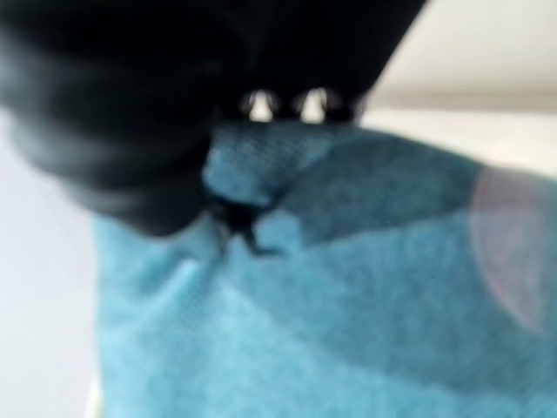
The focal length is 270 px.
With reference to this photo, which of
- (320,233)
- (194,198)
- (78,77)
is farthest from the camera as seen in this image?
(320,233)

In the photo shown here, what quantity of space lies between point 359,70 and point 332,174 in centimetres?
3.2

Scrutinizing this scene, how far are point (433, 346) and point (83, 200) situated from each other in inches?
4.39

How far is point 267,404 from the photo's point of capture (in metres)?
0.10

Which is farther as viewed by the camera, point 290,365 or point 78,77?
point 290,365

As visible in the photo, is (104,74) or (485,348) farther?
(485,348)

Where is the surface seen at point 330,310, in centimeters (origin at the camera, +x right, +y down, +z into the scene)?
(2.3, 3.1, 9.7)

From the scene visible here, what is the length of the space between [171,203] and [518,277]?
0.357 ft

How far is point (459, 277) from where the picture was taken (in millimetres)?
93

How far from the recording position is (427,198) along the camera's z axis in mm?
93

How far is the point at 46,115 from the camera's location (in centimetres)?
4.5

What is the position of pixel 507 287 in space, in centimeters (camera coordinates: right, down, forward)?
(7.8, 2.1, 8.9)

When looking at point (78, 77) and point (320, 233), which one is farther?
point (320, 233)

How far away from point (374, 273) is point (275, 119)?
0.215 feet

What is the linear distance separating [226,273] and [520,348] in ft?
0.33

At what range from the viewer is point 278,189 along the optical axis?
100 mm

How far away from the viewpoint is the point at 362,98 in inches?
3.85

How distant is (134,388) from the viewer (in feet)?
0.37

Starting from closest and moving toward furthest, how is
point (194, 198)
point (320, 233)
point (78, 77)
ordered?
point (78, 77) → point (194, 198) → point (320, 233)

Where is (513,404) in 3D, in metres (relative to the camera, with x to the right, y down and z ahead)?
(0.078, 0.057, 0.084)

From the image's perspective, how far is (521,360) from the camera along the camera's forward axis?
85 millimetres

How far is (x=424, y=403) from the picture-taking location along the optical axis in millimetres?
91

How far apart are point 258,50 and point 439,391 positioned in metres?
0.12
